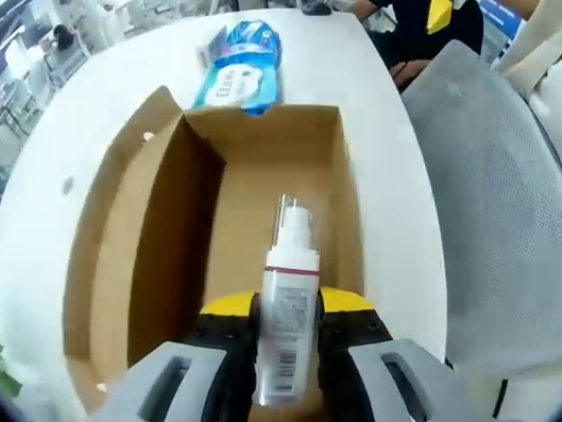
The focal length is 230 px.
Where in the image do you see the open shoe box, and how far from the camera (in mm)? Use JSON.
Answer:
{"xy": [168, 203], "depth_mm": 179}

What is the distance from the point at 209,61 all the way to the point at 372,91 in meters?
0.30

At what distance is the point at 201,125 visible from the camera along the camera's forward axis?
0.20 m

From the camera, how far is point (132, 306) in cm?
12.6

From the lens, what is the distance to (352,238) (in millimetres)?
151

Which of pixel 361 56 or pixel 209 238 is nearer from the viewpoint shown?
pixel 209 238

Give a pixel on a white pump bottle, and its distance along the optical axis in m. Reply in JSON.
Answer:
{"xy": [290, 256], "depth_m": 0.108}

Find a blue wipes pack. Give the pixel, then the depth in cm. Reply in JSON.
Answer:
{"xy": [242, 66], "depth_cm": 30.2}

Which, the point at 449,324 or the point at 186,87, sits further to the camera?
the point at 186,87

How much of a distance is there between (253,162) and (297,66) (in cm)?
23.6

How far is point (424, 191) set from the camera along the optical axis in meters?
0.24

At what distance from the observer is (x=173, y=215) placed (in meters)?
0.19

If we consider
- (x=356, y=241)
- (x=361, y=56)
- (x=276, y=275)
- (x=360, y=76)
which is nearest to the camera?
(x=276, y=275)

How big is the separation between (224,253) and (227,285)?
3.4 centimetres

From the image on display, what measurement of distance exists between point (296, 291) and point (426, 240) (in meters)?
0.20

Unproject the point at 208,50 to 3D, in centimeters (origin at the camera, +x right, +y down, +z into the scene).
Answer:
(-13.5, -28.5, 31.4)

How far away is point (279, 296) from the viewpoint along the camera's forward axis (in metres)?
0.10

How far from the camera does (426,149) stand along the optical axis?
0.29 meters

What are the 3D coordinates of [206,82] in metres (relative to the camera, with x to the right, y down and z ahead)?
(-0.115, -0.191, 0.286)

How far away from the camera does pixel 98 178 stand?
0.744ft

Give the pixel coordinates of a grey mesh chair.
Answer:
[503, 203]
